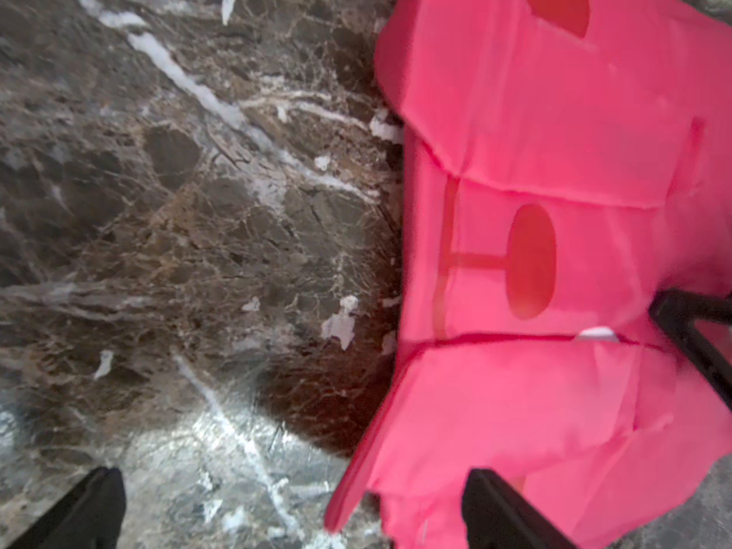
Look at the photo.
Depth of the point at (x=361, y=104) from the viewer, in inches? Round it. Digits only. 6
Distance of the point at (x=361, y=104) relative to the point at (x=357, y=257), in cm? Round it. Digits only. 5
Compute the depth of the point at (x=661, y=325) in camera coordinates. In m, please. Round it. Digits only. 0.21
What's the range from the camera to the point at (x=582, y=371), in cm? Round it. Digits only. 19
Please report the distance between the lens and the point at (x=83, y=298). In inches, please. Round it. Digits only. 4
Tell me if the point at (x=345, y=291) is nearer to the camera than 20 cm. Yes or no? Yes.
